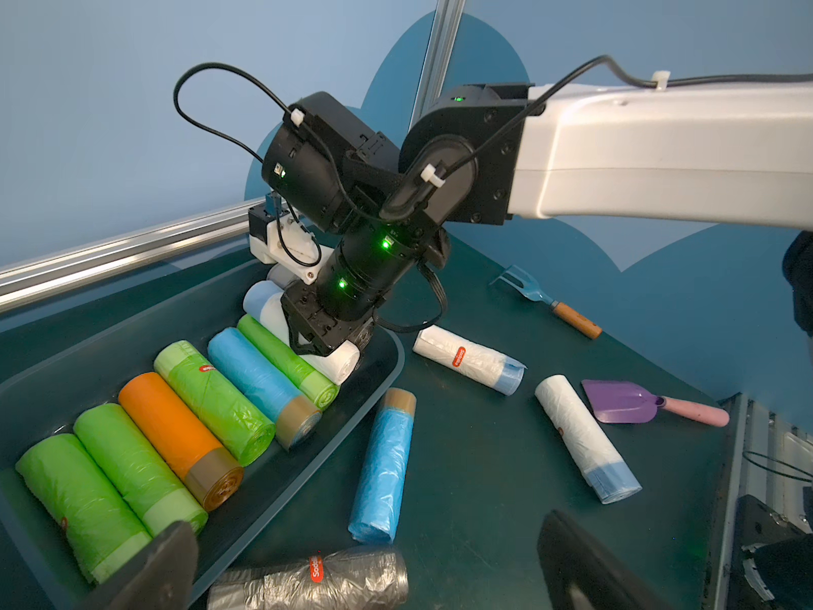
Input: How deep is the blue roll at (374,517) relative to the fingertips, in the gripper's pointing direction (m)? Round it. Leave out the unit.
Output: 0.14
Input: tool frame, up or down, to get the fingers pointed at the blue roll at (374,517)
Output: down
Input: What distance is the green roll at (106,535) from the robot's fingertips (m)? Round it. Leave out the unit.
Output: 0.27
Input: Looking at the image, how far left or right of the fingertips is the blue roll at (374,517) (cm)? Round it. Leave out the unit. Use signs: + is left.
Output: -1
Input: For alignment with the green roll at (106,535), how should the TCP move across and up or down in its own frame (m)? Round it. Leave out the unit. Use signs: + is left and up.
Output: 0.19, -0.16
